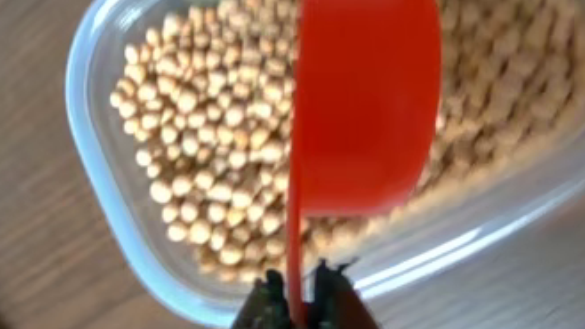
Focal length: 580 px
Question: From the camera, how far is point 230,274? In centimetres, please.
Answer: approximately 18.0 centimetres

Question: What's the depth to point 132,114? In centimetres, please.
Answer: approximately 19.1 centimetres

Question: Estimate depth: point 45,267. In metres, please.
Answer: approximately 0.284 metres

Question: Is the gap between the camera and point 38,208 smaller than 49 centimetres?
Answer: yes

